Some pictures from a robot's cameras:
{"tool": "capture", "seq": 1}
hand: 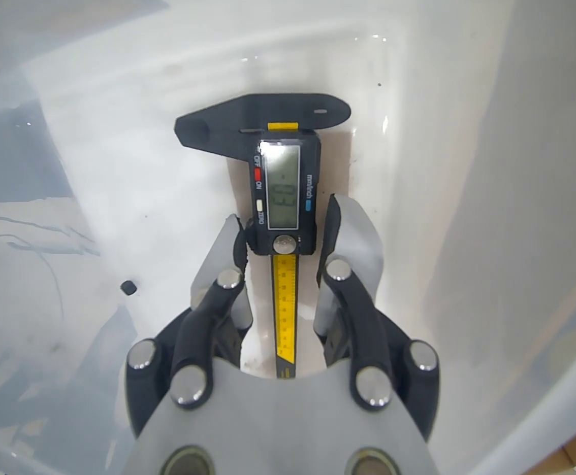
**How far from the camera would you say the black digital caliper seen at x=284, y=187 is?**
10.5 cm

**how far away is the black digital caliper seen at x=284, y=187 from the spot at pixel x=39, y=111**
11.9 cm

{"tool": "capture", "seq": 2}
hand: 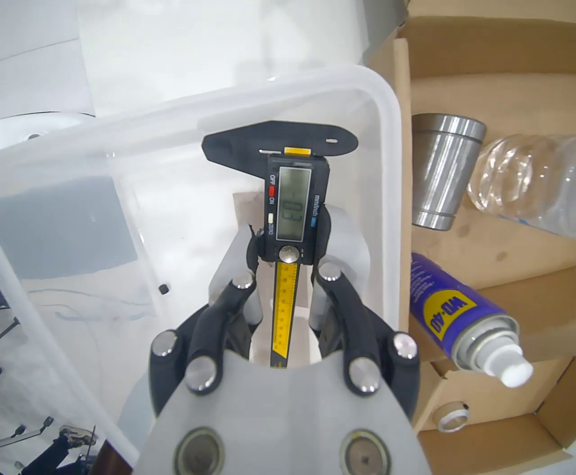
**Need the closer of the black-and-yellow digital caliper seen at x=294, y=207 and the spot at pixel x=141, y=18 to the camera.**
The black-and-yellow digital caliper seen at x=294, y=207

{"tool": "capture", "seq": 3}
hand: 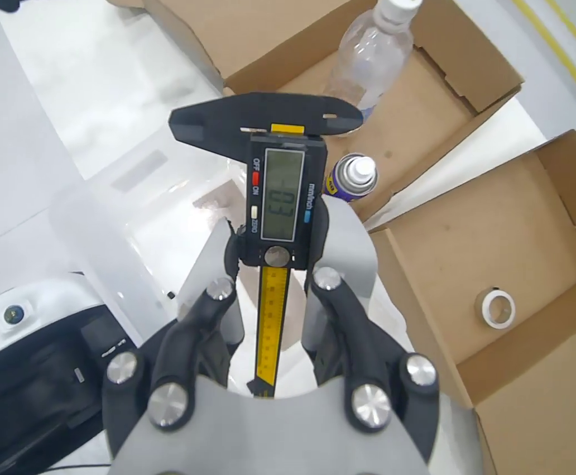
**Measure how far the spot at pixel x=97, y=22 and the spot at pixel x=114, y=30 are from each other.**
3.1 cm

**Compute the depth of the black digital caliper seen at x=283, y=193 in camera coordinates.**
11.1 cm

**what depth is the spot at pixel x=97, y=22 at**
33.6 cm

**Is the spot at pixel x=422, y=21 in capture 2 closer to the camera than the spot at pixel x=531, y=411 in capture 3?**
Yes

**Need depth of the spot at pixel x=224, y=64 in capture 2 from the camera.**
15.1 cm

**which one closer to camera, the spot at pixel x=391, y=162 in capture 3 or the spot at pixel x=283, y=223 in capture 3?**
The spot at pixel x=283, y=223 in capture 3

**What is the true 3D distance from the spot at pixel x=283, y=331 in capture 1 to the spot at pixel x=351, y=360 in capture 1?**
8.8 cm

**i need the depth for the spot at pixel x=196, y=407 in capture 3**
5.9 cm

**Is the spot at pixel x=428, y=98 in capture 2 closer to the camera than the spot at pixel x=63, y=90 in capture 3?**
Yes

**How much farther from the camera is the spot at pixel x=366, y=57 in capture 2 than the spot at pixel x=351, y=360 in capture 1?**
8.7 cm

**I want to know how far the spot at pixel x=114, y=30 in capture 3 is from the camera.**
33.8 cm

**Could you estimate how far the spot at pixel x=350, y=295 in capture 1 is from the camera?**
8.0 cm

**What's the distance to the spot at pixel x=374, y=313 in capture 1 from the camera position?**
7.5 cm

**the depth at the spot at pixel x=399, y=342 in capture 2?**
6.8 cm

